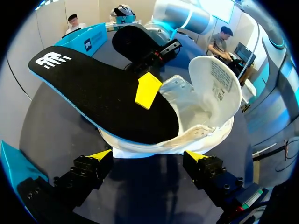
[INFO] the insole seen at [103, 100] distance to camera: 8.3 centimeters.
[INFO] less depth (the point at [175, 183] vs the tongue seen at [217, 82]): The tongue seen at [217, 82].
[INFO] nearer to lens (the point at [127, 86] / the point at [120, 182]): The point at [127, 86].
